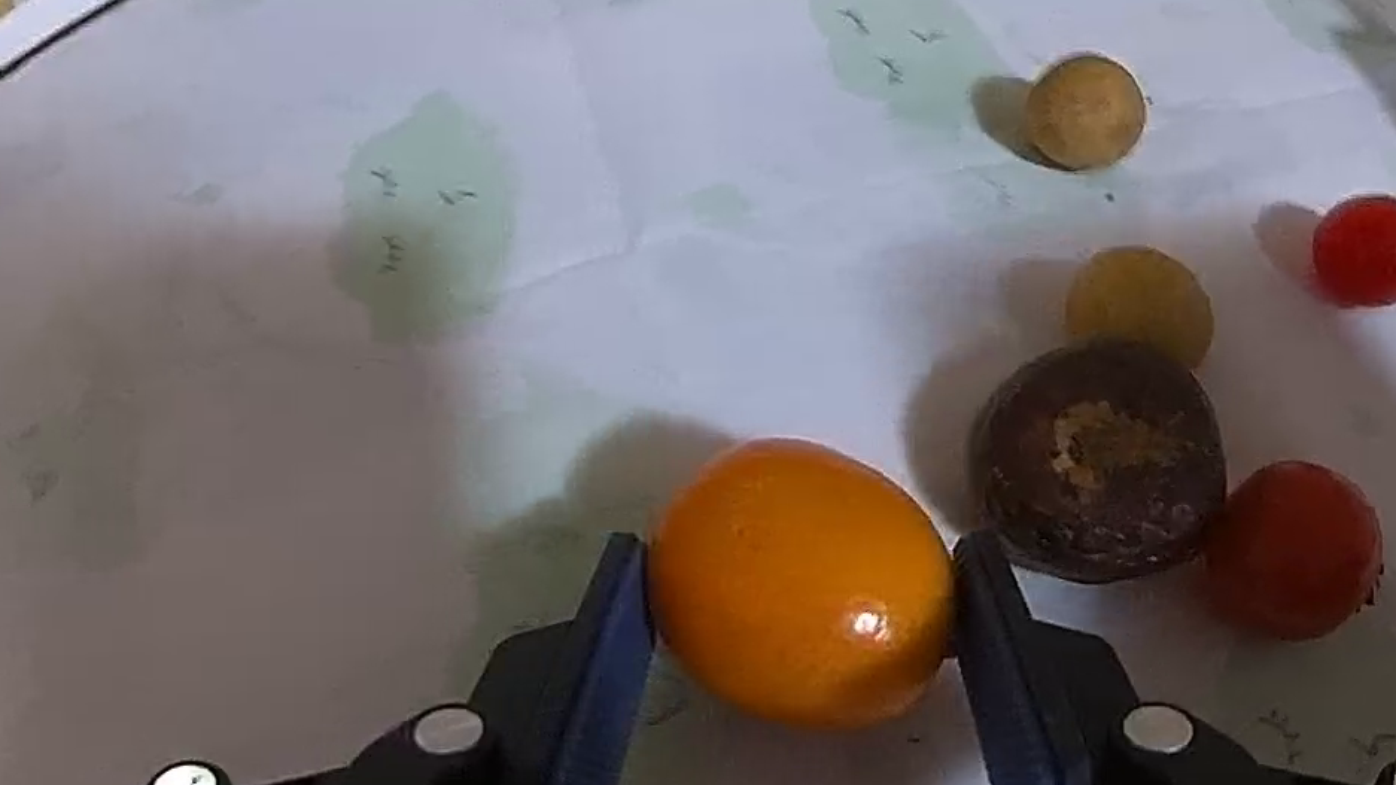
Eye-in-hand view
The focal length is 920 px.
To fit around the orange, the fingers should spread 3.7 centimetres.
